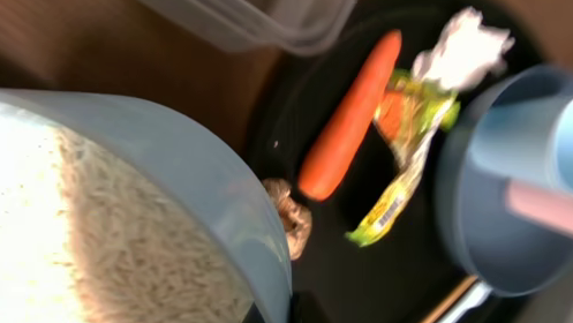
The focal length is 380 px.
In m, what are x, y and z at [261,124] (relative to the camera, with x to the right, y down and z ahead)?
(-0.018, -0.026, 0.263)

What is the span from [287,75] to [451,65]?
5.19 inches

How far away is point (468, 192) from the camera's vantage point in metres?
0.353

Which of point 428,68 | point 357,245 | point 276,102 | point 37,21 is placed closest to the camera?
point 37,21

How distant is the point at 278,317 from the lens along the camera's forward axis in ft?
0.242

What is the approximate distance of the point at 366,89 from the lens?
271 mm

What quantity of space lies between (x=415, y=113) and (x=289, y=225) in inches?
4.81

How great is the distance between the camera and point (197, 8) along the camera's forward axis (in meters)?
0.239

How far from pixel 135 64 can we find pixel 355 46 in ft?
0.515

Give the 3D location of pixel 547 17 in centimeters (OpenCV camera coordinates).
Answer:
(26.2, -14.4, 37.9)

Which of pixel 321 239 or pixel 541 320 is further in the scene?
pixel 541 320

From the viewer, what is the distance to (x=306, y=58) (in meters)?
0.271

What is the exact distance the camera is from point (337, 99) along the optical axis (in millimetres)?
285

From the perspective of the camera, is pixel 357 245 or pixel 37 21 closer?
pixel 37 21

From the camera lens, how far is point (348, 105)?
0.882ft

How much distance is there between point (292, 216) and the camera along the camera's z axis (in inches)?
10.23

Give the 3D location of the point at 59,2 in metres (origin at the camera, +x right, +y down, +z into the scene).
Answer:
(-0.126, -0.088, 0.209)

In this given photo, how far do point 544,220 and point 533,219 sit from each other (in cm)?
3.6

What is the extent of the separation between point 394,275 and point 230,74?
22.3 centimetres

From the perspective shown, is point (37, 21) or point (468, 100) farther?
point (468, 100)

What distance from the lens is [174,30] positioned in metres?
0.236

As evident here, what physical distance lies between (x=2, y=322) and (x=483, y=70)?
0.343m

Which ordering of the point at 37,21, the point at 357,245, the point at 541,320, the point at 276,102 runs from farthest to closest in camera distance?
the point at 541,320 → the point at 357,245 → the point at 276,102 → the point at 37,21
